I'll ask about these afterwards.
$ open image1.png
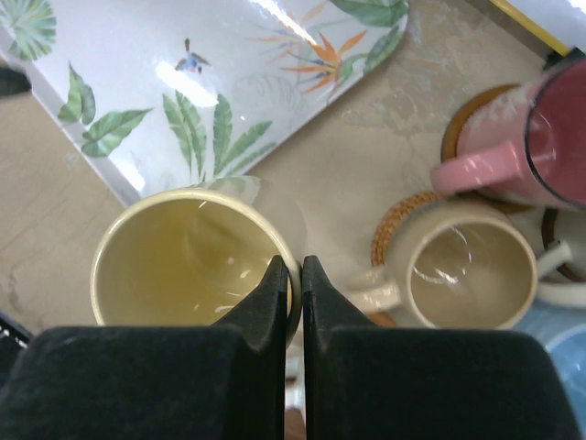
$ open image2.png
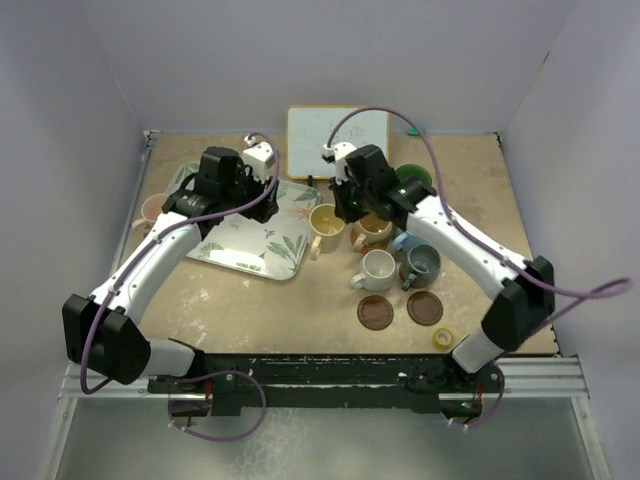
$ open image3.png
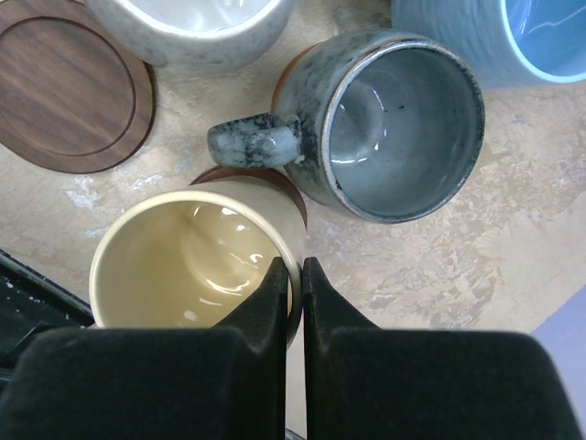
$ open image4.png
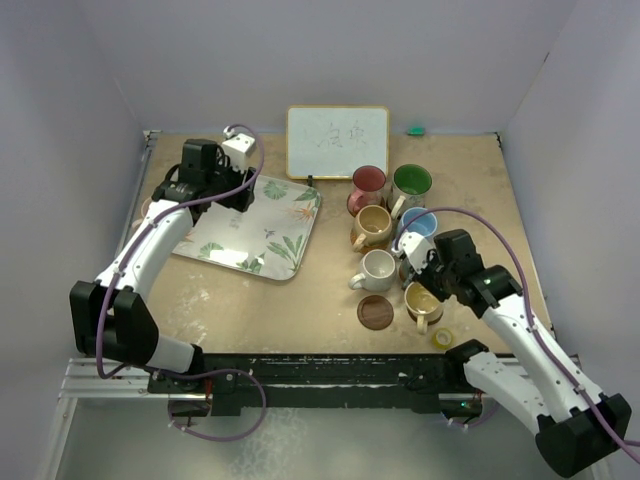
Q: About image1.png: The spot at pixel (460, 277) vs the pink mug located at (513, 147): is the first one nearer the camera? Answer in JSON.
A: {"estimate": false}
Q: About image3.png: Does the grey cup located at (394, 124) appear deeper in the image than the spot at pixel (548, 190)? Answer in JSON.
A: {"estimate": false}
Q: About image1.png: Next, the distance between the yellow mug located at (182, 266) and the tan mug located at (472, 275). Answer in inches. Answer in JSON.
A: {"estimate_in": 9.3}
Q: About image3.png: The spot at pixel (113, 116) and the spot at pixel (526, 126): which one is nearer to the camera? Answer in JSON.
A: {"estimate": "spot at pixel (113, 116)"}
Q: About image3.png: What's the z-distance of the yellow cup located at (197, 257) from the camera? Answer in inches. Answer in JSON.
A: {"estimate_in": 7.4}
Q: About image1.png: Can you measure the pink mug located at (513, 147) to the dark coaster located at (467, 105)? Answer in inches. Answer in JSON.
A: {"estimate_in": 4.5}
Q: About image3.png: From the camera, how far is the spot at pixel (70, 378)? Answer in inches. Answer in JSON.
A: {"estimate_in": 1.3}
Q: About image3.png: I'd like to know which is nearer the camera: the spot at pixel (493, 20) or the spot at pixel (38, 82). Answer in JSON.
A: {"estimate": "spot at pixel (493, 20)"}
